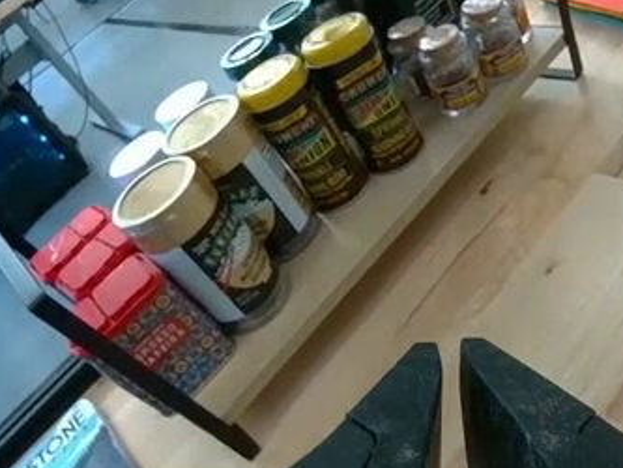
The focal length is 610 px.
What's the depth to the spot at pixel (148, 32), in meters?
4.273
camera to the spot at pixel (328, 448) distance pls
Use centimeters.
6.6
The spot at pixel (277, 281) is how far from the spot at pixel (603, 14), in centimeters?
38.2
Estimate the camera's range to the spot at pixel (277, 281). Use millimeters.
418
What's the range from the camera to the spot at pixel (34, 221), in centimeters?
311.7
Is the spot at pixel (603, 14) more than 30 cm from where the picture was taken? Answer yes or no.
Yes
